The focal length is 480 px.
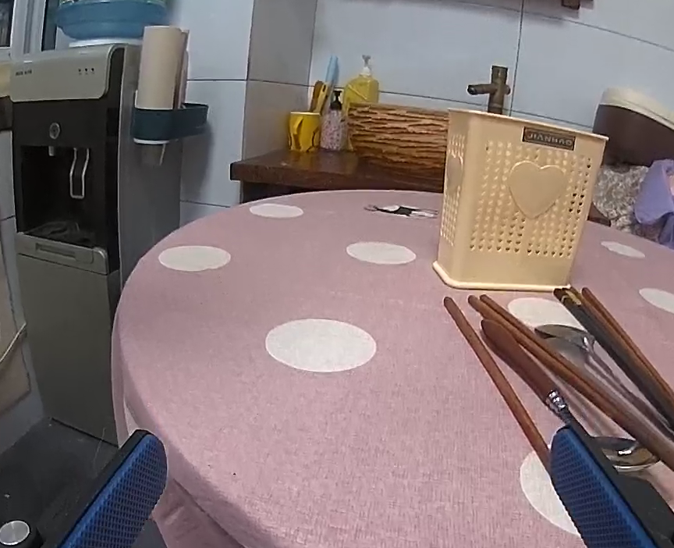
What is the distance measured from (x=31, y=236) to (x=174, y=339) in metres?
0.875

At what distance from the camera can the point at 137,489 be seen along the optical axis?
9.0 centimetres

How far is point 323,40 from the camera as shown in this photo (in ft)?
4.236

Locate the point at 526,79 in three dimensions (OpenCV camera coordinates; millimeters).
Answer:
(518, -547, 1179)

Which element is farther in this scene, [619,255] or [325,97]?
[325,97]

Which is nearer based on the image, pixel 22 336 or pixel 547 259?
pixel 547 259

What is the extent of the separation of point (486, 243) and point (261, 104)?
84.0 centimetres

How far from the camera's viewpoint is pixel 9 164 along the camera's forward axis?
89.6cm

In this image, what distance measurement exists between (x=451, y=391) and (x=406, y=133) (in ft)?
2.425

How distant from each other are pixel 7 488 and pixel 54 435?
22.2cm

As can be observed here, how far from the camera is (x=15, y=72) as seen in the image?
0.803 m

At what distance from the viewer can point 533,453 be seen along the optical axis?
212 millimetres

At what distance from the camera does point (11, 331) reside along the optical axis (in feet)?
3.235

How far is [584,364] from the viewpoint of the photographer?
0.963 feet

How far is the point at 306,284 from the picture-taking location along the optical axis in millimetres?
395

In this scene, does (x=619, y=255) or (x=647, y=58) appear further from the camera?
(x=647, y=58)

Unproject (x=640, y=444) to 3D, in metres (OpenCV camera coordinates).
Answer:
(0.160, 0.089, 0.204)

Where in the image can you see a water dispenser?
[84, 207]
